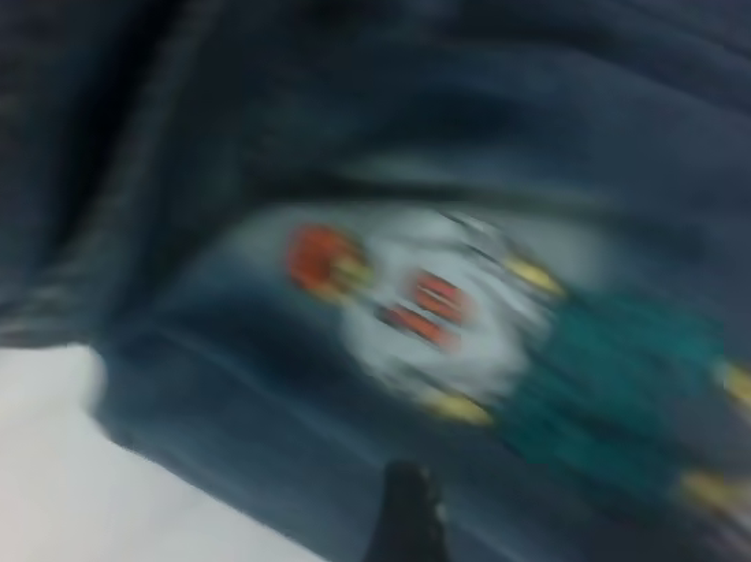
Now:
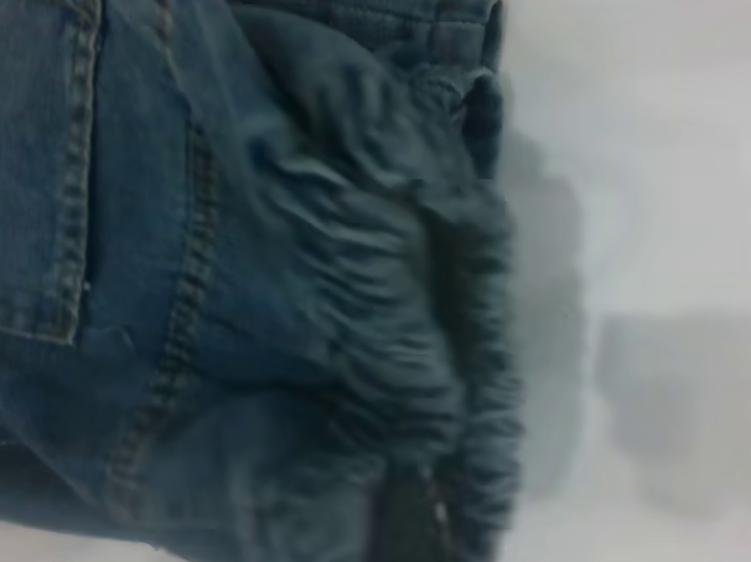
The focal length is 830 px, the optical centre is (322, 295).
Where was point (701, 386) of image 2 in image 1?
out of view
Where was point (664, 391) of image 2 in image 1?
out of view
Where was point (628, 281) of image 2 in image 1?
out of view
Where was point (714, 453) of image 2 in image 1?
out of view
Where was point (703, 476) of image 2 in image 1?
out of view
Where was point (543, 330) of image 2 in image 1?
out of view
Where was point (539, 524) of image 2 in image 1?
out of view
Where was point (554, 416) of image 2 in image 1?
out of view
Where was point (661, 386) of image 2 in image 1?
out of view
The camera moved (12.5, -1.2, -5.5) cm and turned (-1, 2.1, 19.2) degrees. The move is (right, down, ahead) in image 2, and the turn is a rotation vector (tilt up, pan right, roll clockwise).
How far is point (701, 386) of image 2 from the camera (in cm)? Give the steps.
In image 1: out of view, so can't triangulate
Depth by eye ≈ 24.5 cm
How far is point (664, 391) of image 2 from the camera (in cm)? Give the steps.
In image 1: out of view, so can't triangulate
Depth by eye ≈ 24.9 cm
